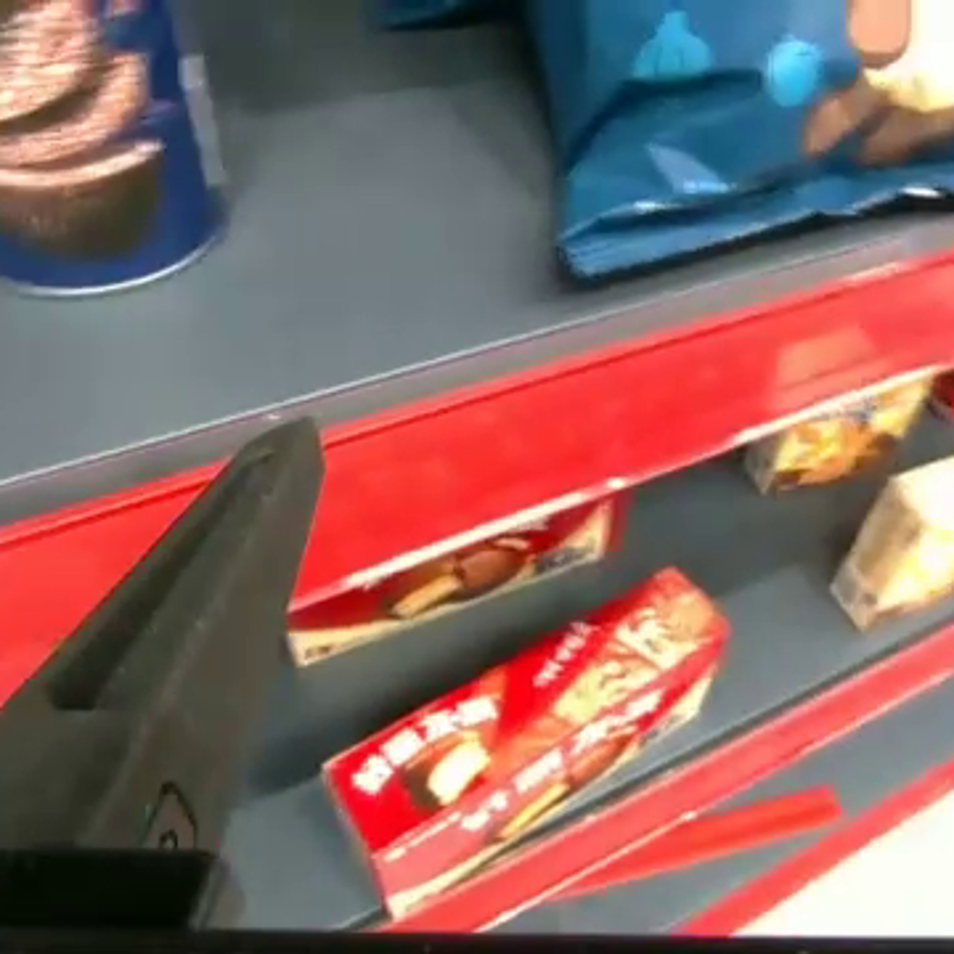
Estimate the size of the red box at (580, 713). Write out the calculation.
True span ≈ 23.9 cm
Edges: (359, 840), (727, 630)
Span in the image = √((727 - 359)² + (840 - 630)²) = 424 px
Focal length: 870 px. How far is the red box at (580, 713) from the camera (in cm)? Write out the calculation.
Distance from the camera = focal length × true span / span in the image = 870 × 23.9 / 424 = 49.0 cm
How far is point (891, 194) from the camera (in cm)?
24.0
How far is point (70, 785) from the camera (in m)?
0.068
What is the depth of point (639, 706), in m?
0.525
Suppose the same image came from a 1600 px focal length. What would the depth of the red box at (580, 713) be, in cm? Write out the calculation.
Distance from the camera = focal length × true span / span in the image = 1600 × 23.9 / 424 = 90.2 cm
